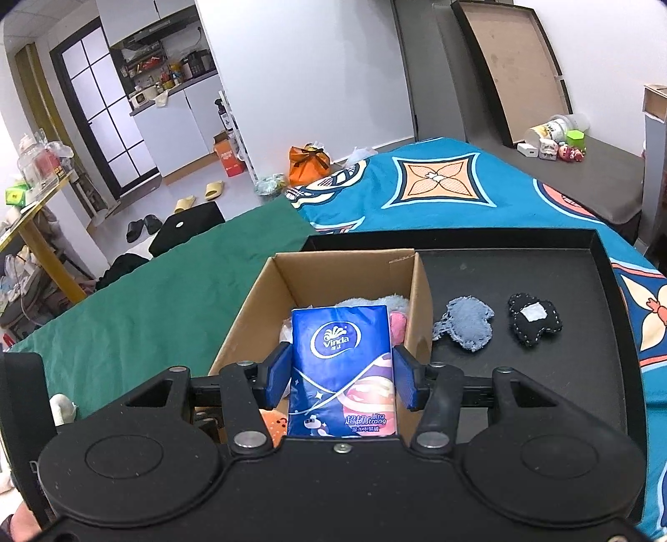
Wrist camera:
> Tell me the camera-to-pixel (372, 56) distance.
Approximately 121.2 cm
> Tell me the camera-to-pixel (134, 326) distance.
Approximately 42.4 cm
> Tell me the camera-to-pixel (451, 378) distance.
Approximately 8.5 cm
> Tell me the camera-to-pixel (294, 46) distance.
Approximately 109.3 cm
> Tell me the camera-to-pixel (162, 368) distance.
Approximately 34.8 cm
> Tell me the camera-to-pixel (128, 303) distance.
Approximately 47.0 cm
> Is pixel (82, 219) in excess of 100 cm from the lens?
Yes
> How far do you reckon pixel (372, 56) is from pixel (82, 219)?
Approximately 257.8 cm
